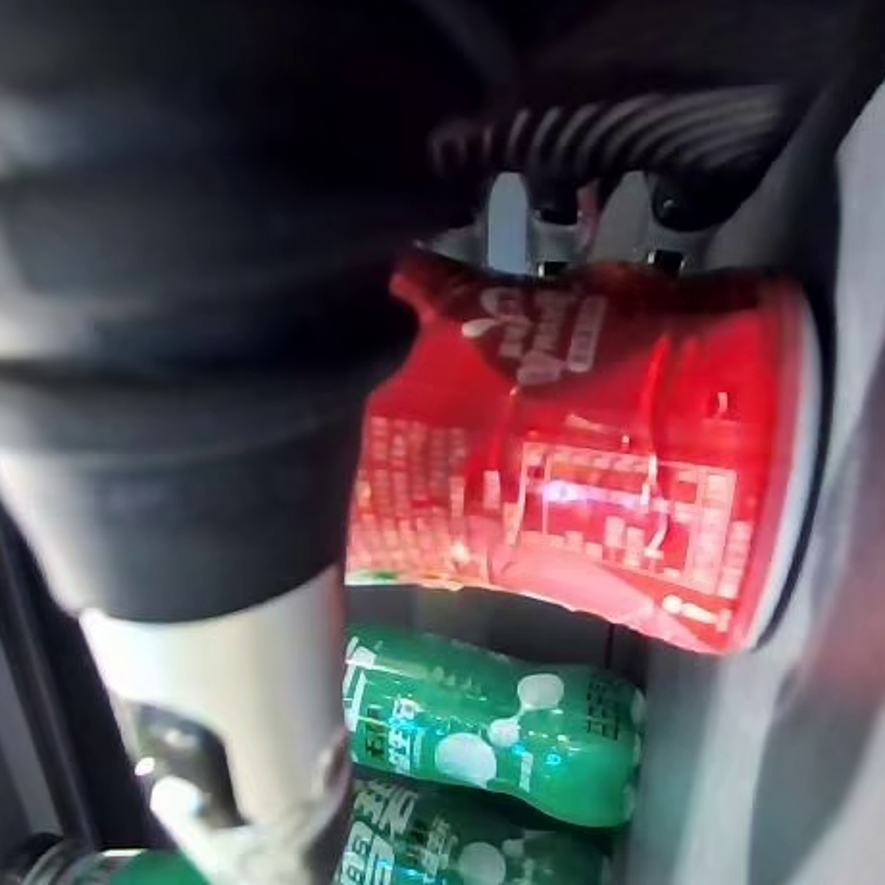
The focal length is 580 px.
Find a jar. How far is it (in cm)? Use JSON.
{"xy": [620, 462], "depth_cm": 8.3}
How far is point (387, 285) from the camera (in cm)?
6.0
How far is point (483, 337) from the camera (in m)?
0.092
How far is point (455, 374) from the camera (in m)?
0.091
